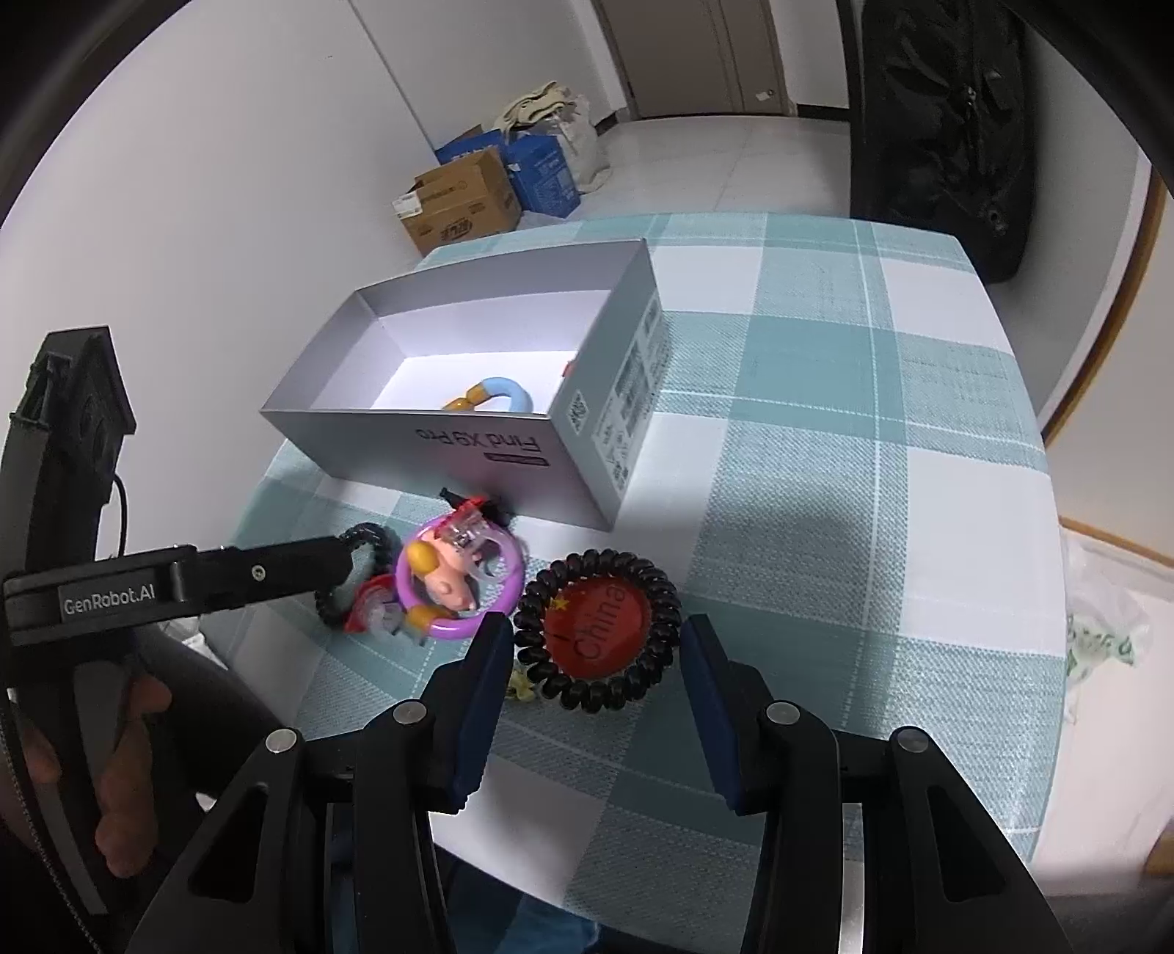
What's the actual width across the red disc in centimetres?
Answer: 3.1
Looking at this photo, what's the depth of the red disc in centimetres?
Answer: 13.3
Tell me how far into the scene the grey box sits, measured from the camera. (Unit: centimetres)
Answer: 20.4
